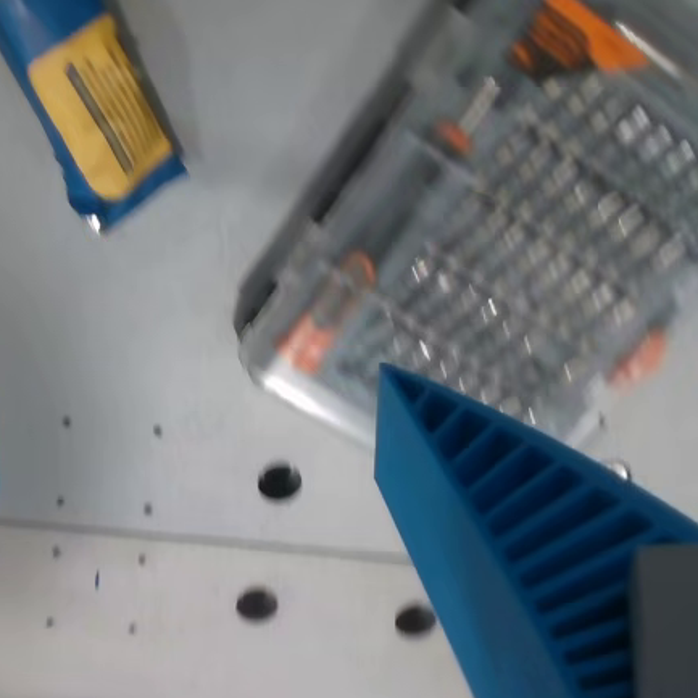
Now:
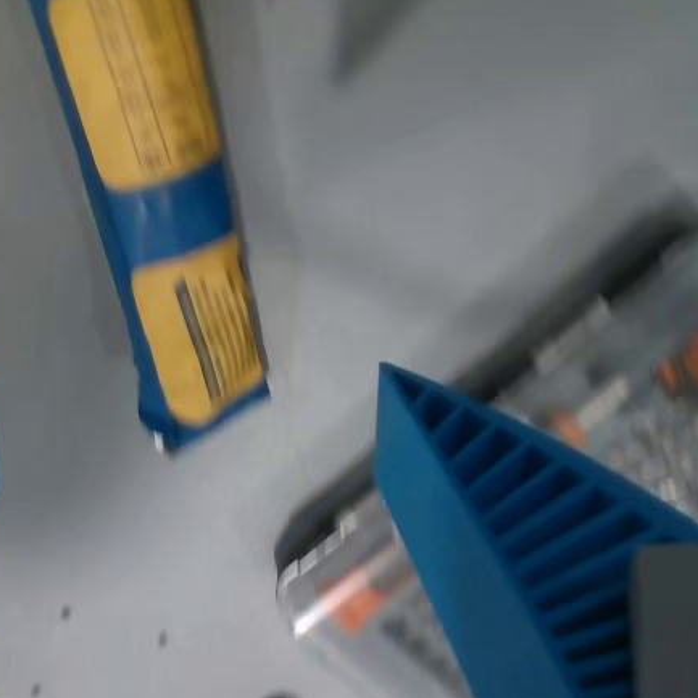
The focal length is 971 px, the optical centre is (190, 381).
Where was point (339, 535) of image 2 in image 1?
[280, 290]
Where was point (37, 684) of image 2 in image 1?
[60, 494]
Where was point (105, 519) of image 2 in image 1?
[78, 325]
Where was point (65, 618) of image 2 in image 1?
[66, 426]
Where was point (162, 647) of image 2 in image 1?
[158, 438]
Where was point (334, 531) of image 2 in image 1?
[275, 287]
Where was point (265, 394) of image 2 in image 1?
[181, 171]
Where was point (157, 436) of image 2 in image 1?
[91, 219]
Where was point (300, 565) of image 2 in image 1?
[254, 325]
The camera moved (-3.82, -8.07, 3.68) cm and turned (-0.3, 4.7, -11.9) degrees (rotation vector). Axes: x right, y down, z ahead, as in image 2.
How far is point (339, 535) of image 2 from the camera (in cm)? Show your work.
In image 1: (280, 290)
Lens distortion: small
Corrected for the turn = (280, 290) rotated by (0.3, -4.7, 11.9) degrees = (218, 298)
Shift in y = 298 - 535 = -237 px
Pixels from centre = 298 - 381 = -83 px
Depth = (focal length * move down - pixels from centre * move ahead) / shift = (971 * (-8.07) - (-83) * 3.68) / (-237) = (-7835.97 - (-305.44)) / (-237) = -7530.53 / (-237) = 31.8 cm
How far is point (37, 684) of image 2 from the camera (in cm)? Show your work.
In image 1: (60, 494)
Lens distortion: small
Corrected for the turn = (60, 494) rotated by (0.3, -4.7, 11.9) degrees = (-42, 453)
Shift in y = 453 - 684 = -231 px
Pixels from centre = 453 - 381 = 72 px
Depth = (focal length * move down - pixels from centre * move ahead) / shift = (971 * (-8.07) - 72 * 3.68) / (-231) = (-7835.97 - 264.96) / (-231) = -8100.93 / (-231) = 35.1 cm
